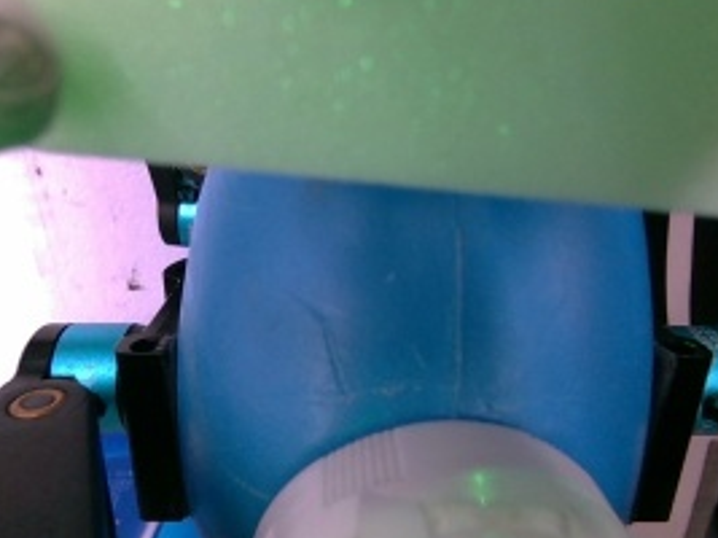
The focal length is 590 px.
### Tell me: the white cap at (436, 531) or pixel (73, 364), which is nearer the camera? Answer in a sentence.
In this photo, of the white cap at (436, 531) and pixel (73, 364), the one closer to the camera is the white cap at (436, 531).

### Work out how far pixel (697, 262) is from the camera's viewpoint. Answer in a sentence.
Relative to the camera, pixel (697, 262) sits at a depth of 0.370 m.

### Find the distance between the blue bottle at (410, 329) and the camera. Answer in a sentence.
Judging by eye, the blue bottle at (410, 329) is 0.068 m from the camera.

### Compute the depth of pixel (385, 410) in camera coordinates. Answer in a sentence.
From the viewpoint of this photo, pixel (385, 410) is 0.066 m away.

### How far away from the viewer does pixel (638, 308) sit? Answer in a sentence.
Pixel (638, 308) appears at a camera distance of 0.076 m.

